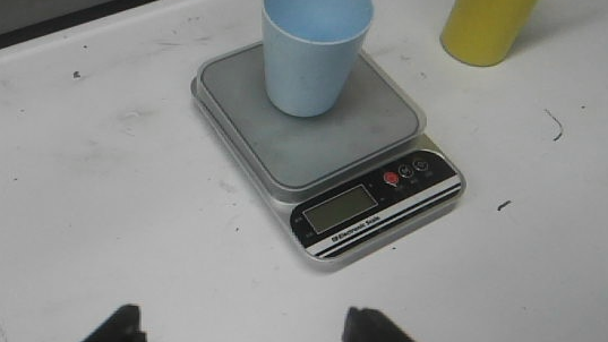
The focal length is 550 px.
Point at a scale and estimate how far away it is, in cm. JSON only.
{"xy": [351, 178], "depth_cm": 41.8}
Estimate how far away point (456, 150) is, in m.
0.469
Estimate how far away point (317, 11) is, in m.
0.409
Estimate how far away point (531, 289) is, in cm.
40.2
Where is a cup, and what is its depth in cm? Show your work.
Location: (316, 11)
Opposite edges: (263, 44), (361, 44)
Apparent size = 361 - 263 = 98 px
Real size ≈ 6.7 cm
Distance from the camera = focal length · real size / apparent size = 550 · 6.7 / 98 = 37.6 cm
